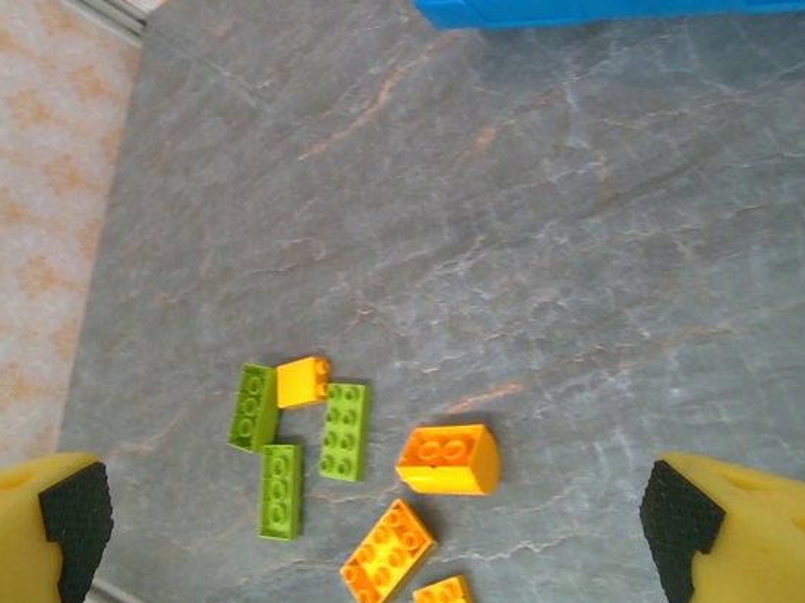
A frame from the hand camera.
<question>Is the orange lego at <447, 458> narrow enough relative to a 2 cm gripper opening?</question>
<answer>No</answer>
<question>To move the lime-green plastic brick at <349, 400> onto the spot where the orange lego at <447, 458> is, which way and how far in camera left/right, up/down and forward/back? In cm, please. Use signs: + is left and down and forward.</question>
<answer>(-5.8, 1.5, -7.4)</answer>
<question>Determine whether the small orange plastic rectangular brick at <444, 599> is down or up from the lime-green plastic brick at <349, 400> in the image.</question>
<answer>down</answer>
